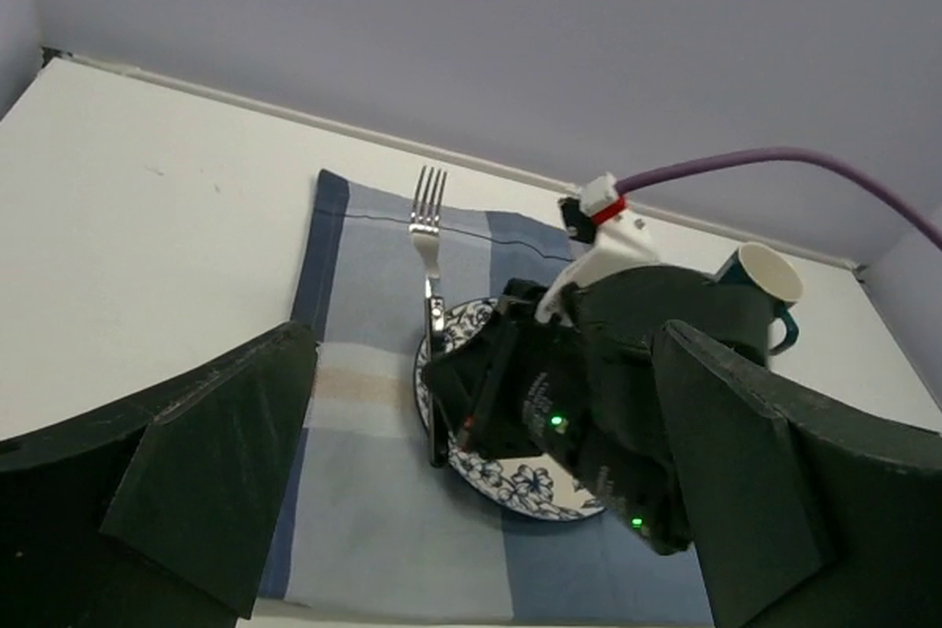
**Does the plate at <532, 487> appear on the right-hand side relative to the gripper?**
yes

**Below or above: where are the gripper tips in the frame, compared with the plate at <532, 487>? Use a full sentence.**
The gripper tips appear above the plate at <532, 487> in the frame.

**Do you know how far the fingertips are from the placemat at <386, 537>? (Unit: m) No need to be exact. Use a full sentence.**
From the fingertips, the distance to the placemat at <386, 537> comes to 0.33 m.

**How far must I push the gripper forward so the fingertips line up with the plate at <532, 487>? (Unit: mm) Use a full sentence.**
Counting only the direction the gripper points, the plate at <532, 487> is ahead of the jaw tips by 87 mm.

